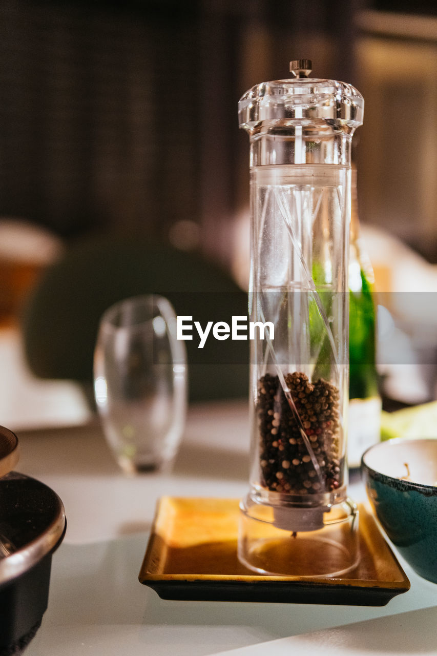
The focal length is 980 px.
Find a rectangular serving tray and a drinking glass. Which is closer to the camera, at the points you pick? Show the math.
Rectangular serving tray: pixel (223, 577), depth: about 43.9 cm
Drinking glass: pixel (141, 382), depth: about 61.0 cm
Depths: 43.9 < 61.0
Closer: rectangular serving tray
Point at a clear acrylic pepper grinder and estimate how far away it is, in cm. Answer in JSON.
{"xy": [301, 327], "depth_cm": 46.9}
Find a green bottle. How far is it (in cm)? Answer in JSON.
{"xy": [361, 346], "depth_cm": 61.9}
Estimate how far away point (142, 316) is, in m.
0.613
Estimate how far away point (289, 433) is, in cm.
45.9
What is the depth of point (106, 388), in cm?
61.1
